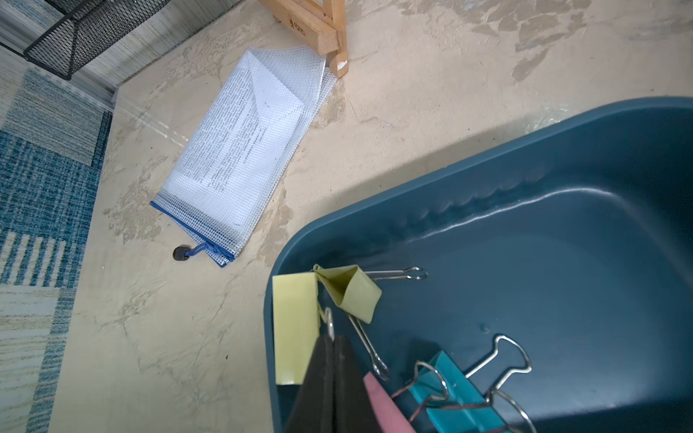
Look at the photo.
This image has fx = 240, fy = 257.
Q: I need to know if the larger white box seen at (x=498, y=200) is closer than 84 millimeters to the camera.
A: The camera can't see the larger white box from here.
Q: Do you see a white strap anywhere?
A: no
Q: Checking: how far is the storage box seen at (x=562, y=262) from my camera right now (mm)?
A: Roughly 150 millimeters from the viewpoint.
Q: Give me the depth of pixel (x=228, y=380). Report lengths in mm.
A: Roughly 208 millimeters.
